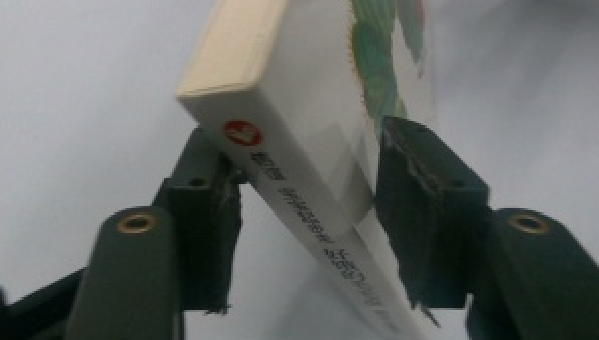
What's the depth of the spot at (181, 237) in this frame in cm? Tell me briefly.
The depth of the spot at (181, 237) is 7.8cm.
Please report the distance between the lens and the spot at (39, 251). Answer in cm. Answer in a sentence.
The camera's distance to the spot at (39, 251) comes out to 16.7cm.
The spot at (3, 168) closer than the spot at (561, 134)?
Yes.
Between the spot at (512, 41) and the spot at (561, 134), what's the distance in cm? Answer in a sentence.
From the spot at (512, 41) to the spot at (561, 134) it is 6.7cm.
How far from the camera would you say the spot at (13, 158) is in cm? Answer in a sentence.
The spot at (13, 158) has a depth from the camera of 18.7cm.
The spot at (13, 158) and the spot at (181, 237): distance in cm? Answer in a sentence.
The distance separating the spot at (13, 158) and the spot at (181, 237) is roughly 15.3cm.
